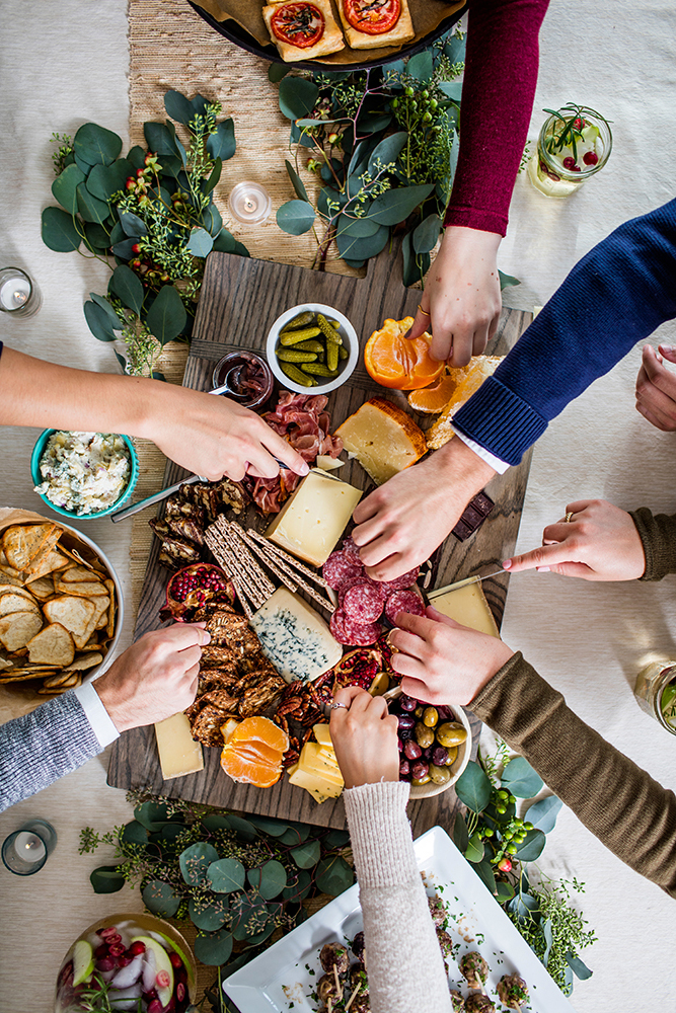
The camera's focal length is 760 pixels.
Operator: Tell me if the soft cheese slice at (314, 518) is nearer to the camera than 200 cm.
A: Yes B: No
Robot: A
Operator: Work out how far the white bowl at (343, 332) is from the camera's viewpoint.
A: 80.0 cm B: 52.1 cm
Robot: A
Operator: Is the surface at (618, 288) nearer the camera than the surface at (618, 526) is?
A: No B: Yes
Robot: B
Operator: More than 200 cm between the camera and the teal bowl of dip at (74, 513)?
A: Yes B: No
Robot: B
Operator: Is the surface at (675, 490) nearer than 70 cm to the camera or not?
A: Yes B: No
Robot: B
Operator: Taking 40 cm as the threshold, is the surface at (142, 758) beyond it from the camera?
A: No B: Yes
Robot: B
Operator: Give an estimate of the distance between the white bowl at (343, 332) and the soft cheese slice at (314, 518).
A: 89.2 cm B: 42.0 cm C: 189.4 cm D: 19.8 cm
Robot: D
